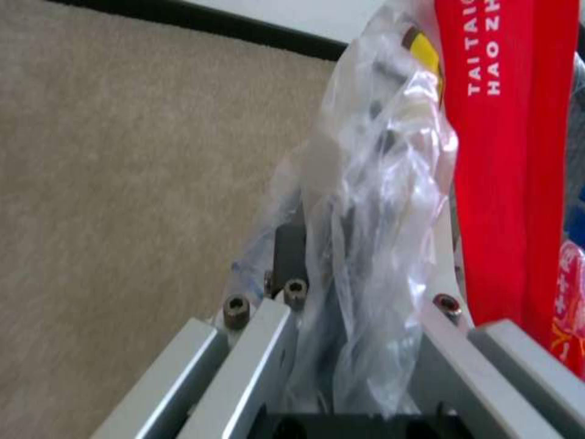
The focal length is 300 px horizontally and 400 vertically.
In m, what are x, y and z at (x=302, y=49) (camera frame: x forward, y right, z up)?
(0.755, 0.027, 0.322)

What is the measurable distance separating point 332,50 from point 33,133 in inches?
25.28

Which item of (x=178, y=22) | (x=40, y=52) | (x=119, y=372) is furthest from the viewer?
(x=178, y=22)

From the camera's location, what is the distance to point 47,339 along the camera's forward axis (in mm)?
356

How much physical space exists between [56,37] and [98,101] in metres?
0.126

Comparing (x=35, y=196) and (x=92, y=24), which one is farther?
(x=92, y=24)

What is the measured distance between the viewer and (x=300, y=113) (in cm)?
70.8

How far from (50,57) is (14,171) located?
0.600ft

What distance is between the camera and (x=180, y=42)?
637 millimetres

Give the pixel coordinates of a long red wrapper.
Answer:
[505, 152]

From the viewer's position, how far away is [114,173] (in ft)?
1.544

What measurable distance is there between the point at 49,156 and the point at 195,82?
0.279m

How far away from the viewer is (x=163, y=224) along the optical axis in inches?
18.44

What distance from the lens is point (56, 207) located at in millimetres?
417

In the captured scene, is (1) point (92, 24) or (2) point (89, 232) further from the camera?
(1) point (92, 24)

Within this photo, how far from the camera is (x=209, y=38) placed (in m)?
0.685

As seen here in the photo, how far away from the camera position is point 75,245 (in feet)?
1.338

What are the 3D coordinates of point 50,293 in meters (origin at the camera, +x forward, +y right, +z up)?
(0.375, -0.306, -0.072)
